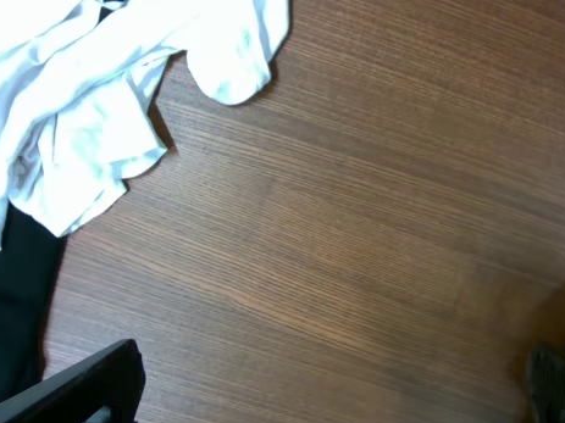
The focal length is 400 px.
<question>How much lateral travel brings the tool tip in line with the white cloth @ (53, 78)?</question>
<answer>It's 18.4 centimeters left.</answer>
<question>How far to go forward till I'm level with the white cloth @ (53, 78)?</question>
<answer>19.6 centimeters ahead.</answer>
